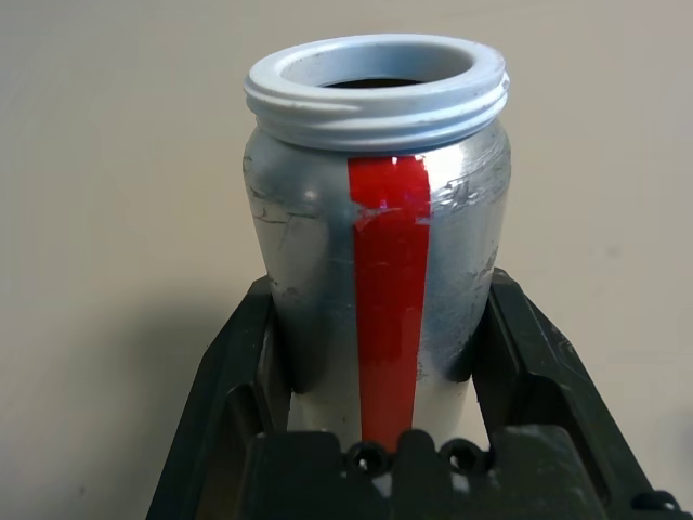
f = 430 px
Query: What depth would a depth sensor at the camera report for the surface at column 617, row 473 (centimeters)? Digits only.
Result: 6
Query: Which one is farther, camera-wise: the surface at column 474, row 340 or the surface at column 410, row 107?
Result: surface at column 474, row 340
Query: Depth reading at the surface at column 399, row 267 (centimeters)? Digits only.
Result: 7
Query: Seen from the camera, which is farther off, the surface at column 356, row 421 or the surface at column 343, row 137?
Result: surface at column 356, row 421
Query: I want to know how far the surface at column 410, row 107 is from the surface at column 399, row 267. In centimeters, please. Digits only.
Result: 3
